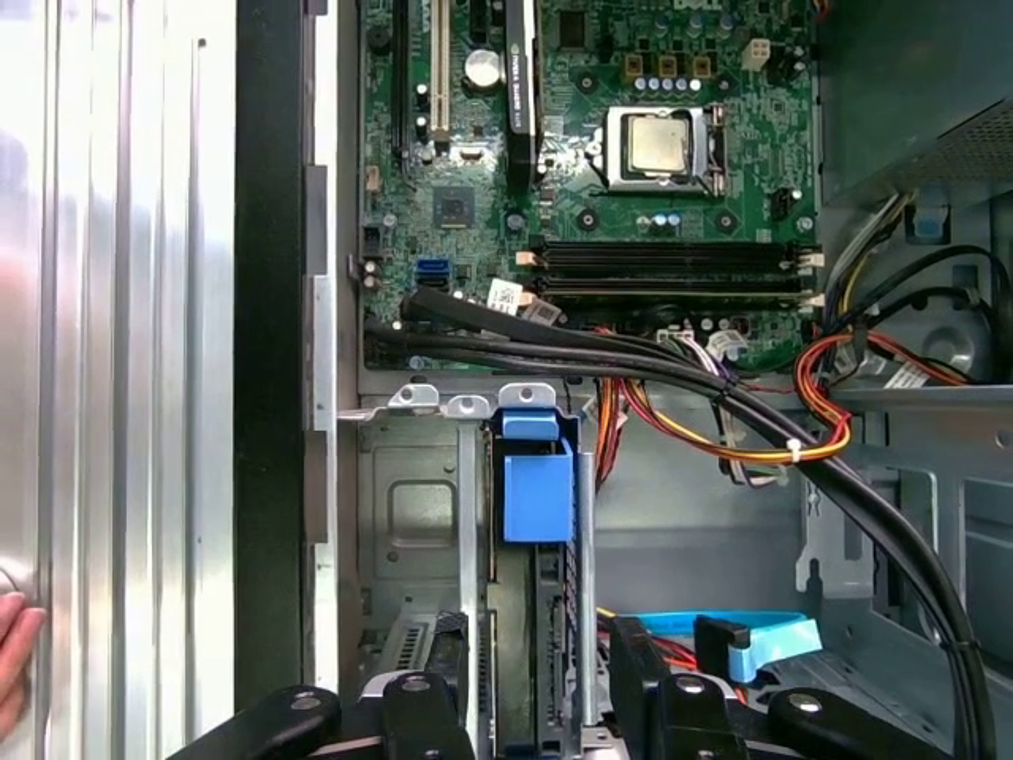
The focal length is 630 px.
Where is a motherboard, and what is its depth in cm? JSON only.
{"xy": [581, 162], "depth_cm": 33.3}
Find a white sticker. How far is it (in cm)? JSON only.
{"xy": [909, 376], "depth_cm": 29.7}
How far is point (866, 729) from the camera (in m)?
0.096
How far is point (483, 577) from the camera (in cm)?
19.4
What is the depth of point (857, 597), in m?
0.290
